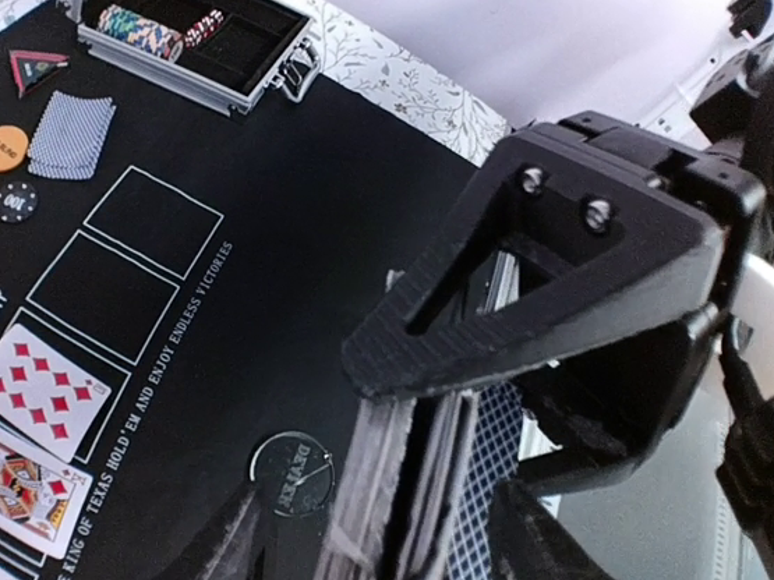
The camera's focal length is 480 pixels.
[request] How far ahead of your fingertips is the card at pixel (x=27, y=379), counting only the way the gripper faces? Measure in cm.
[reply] Approximately 13 cm.
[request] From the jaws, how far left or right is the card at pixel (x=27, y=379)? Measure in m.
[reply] Around 0.23 m to the left.
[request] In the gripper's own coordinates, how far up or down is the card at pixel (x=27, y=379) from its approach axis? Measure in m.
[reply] Shift 0.09 m down.
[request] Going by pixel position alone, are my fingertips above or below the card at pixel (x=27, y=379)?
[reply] The fingertips appear below the card at pixel (x=27, y=379) in the picture.
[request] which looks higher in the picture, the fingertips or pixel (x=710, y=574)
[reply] In the picture, the fingertips appear higher than pixel (x=710, y=574).
